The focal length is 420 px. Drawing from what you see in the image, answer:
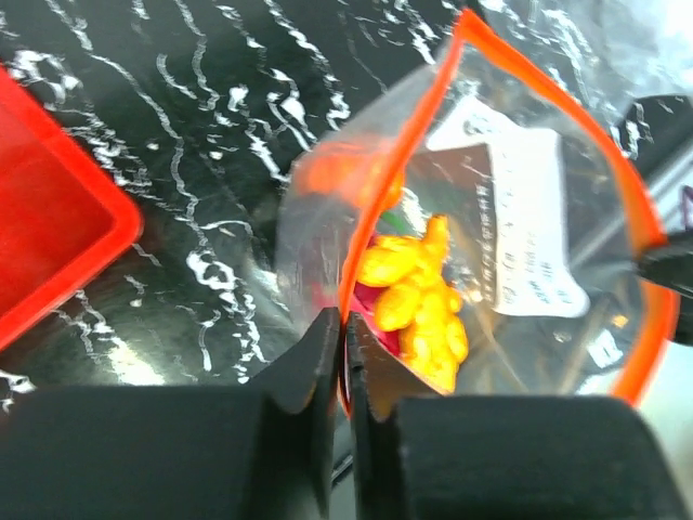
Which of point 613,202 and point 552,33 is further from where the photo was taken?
point 552,33

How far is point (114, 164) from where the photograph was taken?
0.328m

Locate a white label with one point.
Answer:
(521, 233)

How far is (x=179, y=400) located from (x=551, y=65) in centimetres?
52.7

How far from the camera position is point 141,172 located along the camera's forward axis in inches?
13.14

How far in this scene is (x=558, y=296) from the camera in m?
0.195

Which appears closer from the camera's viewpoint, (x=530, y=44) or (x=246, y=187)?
(x=246, y=187)

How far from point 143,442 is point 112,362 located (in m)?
0.349

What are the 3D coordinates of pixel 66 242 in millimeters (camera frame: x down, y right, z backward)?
(-16, -213, -316)

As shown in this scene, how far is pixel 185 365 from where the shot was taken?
1.133ft

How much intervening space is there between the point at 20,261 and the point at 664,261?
0.387m

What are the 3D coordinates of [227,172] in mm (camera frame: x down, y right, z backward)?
(-76, -101, -354)

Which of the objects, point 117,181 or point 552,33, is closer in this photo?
point 117,181

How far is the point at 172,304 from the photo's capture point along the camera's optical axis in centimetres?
34.2

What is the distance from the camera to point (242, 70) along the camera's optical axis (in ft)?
1.168

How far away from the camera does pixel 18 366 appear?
0.310 m

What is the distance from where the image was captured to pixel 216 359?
352 mm

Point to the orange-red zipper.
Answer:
(553, 95)

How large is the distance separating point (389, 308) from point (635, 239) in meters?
0.134
